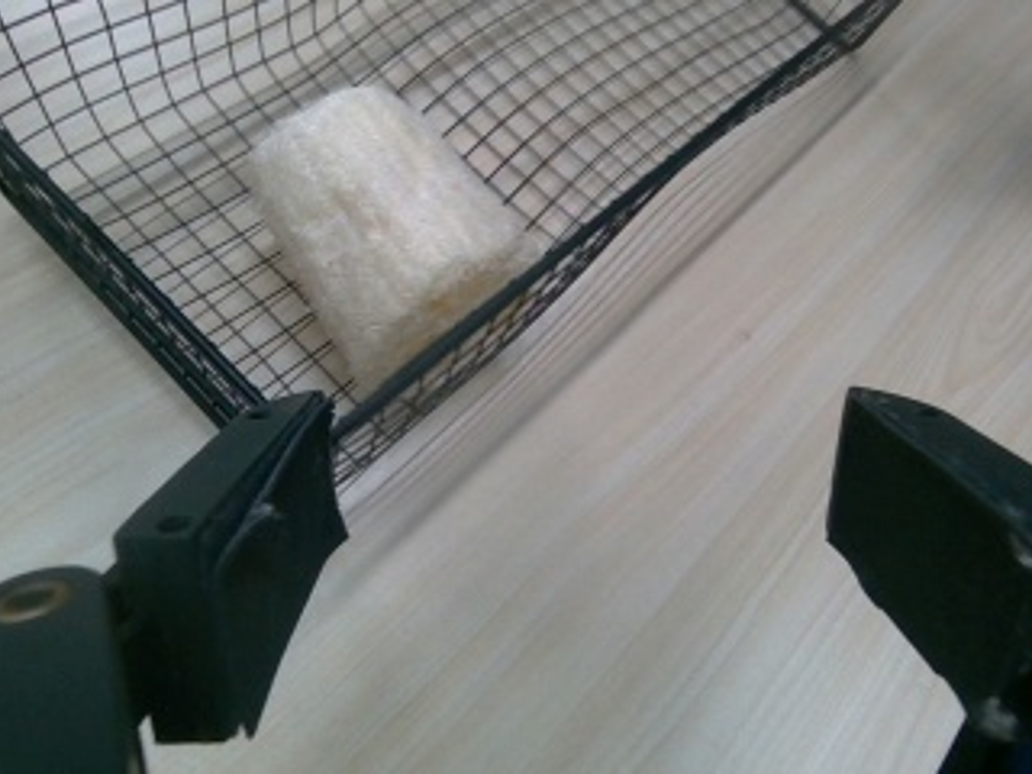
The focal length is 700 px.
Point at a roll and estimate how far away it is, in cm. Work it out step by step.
Position in the image: (382, 227)
Opposite edges: (295, 282), (452, 154)
Span in pixels = √((452 − 295)² + (282 − 154)²) = 203 px
Real span ≈ 6.0 cm
Depth = focal length × real span / span in pixels = 700 × 6.0 / 203 = 20.7 cm
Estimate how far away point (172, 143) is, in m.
0.247
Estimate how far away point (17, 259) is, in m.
0.219
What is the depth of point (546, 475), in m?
0.238
